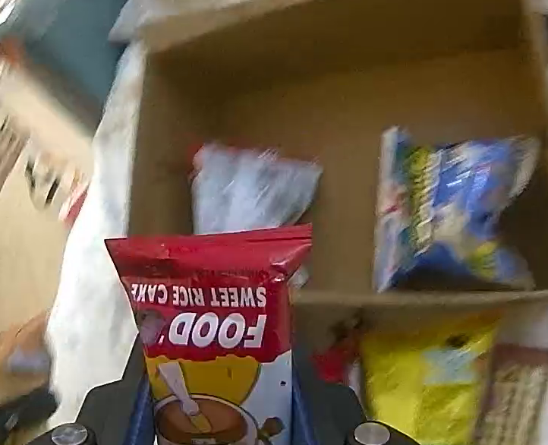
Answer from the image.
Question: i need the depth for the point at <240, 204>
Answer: 33 cm.

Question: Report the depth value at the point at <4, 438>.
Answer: 18 cm.

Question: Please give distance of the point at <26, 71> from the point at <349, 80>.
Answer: 48 cm.

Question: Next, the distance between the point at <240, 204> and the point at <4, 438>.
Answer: 21 cm.

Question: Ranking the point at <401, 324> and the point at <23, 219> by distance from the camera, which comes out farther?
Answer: The point at <23, 219>.

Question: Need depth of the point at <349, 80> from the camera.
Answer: 35 cm.

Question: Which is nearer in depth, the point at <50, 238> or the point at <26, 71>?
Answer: The point at <26, 71>.

